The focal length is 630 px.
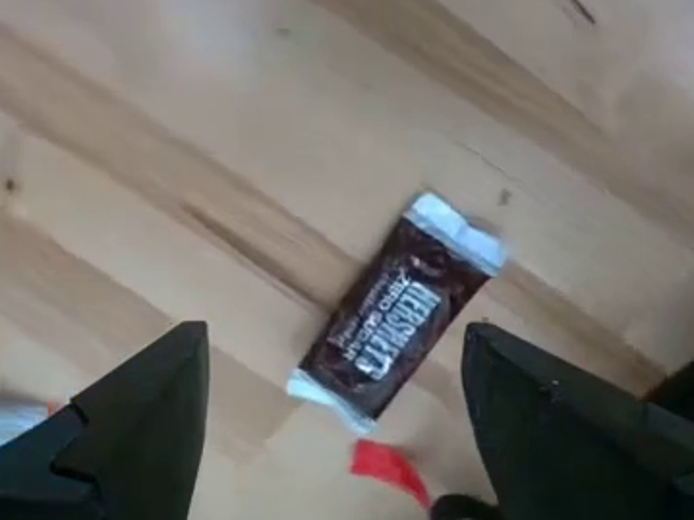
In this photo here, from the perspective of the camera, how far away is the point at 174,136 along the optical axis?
0.183 metres

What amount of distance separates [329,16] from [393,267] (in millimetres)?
72

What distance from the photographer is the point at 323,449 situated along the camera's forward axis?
23.3 cm

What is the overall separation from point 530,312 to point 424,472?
7.6 centimetres

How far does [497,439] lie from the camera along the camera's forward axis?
0.311 ft

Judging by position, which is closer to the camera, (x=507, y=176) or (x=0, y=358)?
(x=507, y=176)

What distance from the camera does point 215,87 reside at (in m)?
0.176

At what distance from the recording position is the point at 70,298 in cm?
21.5

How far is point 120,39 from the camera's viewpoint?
0.172 meters

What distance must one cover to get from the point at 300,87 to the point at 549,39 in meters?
0.065

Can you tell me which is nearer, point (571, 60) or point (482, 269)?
point (571, 60)

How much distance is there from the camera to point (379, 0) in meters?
0.161

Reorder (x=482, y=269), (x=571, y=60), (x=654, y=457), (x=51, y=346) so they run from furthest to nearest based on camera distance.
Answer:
(x=51, y=346)
(x=482, y=269)
(x=571, y=60)
(x=654, y=457)

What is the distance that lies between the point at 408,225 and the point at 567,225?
44 mm

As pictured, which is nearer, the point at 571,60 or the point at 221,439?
the point at 571,60

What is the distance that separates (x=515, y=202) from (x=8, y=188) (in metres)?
0.159

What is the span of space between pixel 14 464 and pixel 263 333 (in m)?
0.154

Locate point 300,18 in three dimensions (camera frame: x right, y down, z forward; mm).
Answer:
(-12, -64, 165)

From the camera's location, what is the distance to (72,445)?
0.063m

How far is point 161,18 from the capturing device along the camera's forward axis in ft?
0.552

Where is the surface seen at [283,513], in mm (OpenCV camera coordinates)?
(-26, 101, 251)

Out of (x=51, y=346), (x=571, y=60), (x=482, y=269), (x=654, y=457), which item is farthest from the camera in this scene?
(x=51, y=346)

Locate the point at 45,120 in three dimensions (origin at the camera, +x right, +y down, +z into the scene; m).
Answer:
(-0.093, -0.043, 0.185)
